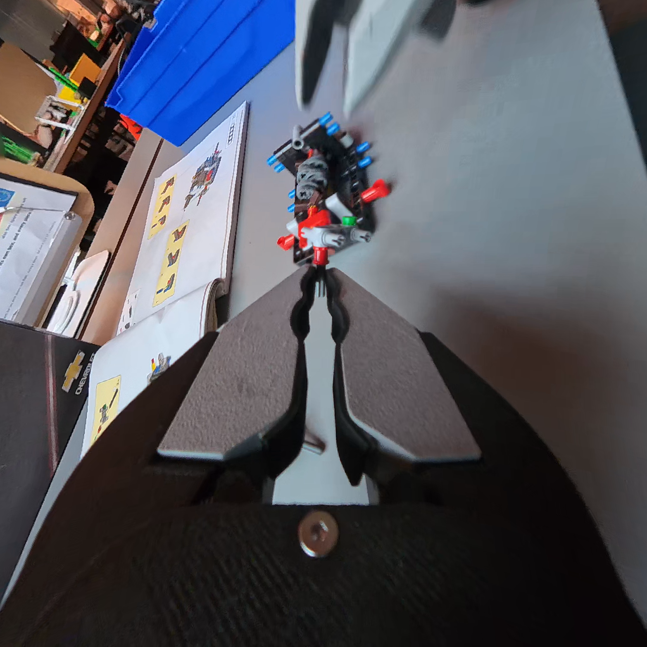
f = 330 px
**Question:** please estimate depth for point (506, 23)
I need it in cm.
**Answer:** 18.6

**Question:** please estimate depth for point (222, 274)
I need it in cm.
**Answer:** 28.1

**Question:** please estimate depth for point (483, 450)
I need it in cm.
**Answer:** 6.7

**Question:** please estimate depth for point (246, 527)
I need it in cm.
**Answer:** 5.3

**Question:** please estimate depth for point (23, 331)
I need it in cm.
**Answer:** 33.6

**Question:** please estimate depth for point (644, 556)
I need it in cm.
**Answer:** 9.9

